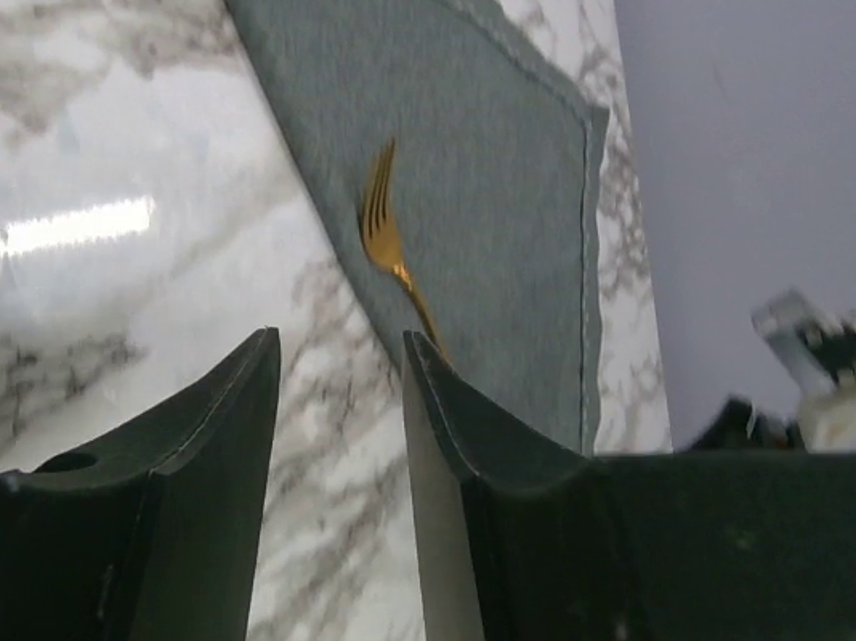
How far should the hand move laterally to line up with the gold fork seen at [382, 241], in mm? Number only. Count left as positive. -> -14
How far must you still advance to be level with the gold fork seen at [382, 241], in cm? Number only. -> 13.1
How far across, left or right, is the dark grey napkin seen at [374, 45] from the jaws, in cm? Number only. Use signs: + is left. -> -1.0
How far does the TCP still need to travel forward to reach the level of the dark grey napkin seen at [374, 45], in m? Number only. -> 0.213
